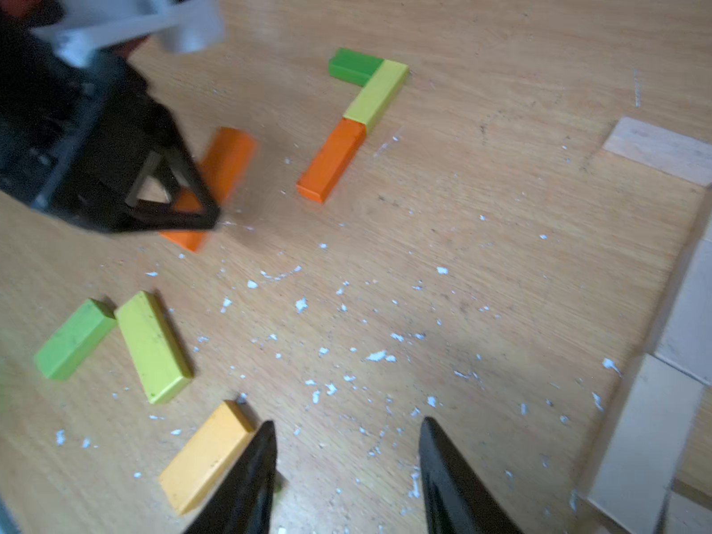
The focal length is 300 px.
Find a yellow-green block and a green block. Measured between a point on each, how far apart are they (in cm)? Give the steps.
Yellow-green block: at (150, 340), depth ≈ 24.0 cm
Green block: at (78, 336), depth ≈ 25.3 cm
Offset across the image ≈ 6.9 cm
Depth offset = 25.3 − 24.0 = 1.3 cm
Straight-line distance = √(offset across the image² + depth offset²) = √(6.9² + 1.3²) = 7.0 cm
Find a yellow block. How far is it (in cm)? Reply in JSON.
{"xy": [218, 442], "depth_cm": 20.0}
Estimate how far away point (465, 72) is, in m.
0.324
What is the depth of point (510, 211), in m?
0.249
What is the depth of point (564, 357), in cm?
20.0
